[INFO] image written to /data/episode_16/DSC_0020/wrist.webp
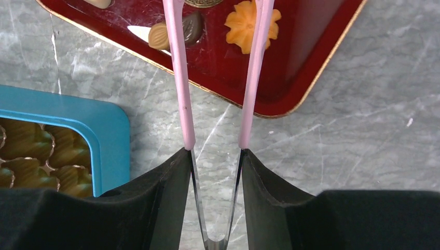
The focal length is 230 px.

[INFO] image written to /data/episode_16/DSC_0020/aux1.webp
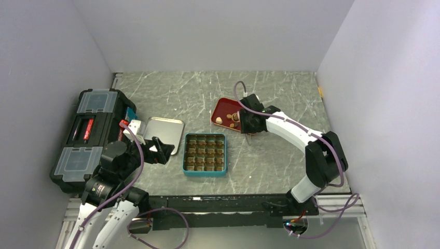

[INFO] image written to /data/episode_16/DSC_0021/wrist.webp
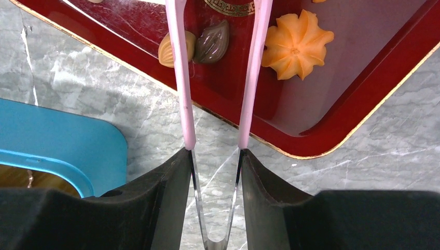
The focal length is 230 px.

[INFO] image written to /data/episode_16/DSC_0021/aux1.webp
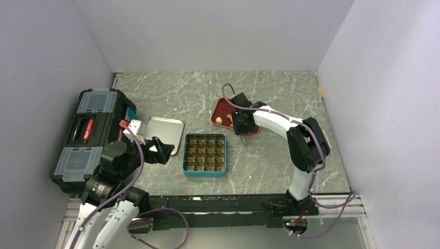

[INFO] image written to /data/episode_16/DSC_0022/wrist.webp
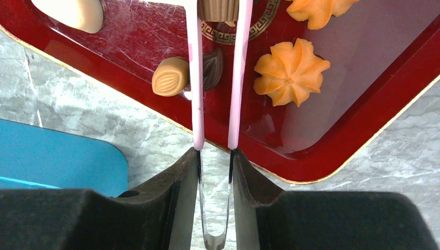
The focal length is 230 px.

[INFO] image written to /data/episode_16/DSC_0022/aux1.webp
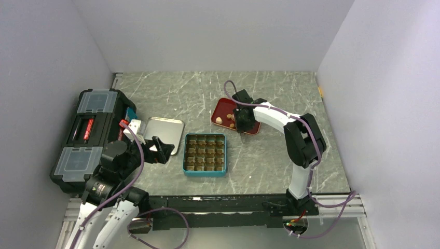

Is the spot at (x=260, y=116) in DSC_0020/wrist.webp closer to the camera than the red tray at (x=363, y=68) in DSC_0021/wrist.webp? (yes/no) no
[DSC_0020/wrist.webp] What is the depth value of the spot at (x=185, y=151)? 13.3 cm
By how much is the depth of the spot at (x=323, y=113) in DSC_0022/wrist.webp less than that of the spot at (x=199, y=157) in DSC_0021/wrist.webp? 3.3 cm
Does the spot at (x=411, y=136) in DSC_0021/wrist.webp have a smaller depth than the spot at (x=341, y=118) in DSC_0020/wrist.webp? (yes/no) yes
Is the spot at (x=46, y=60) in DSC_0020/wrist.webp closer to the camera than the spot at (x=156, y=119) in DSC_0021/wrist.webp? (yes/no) no
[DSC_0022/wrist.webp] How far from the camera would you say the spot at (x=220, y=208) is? 20.9 cm
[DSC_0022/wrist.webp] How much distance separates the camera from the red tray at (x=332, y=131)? 16.2 cm
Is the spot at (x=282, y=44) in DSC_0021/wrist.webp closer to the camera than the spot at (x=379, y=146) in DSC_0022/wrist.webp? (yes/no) yes
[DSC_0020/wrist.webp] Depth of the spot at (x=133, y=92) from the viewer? 21.6 cm
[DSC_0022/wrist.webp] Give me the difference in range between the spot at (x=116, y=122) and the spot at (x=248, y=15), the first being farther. 6.5 cm
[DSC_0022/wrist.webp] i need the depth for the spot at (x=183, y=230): 9.1 cm
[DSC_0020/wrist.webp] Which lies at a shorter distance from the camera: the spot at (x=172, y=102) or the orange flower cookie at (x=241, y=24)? the orange flower cookie at (x=241, y=24)
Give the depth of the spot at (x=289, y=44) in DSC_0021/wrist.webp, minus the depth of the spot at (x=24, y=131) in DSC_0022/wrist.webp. -3.5 cm
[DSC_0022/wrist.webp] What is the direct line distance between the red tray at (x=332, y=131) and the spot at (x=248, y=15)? 10.4 cm
